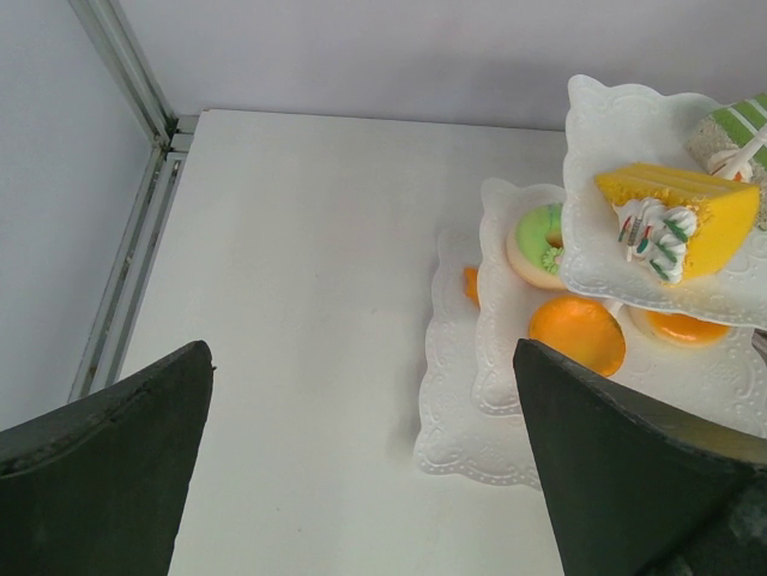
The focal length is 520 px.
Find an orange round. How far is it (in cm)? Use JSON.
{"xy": [573, 324], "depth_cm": 34.4}
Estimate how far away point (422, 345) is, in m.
0.504
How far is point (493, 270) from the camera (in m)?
0.378
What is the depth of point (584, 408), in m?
0.102
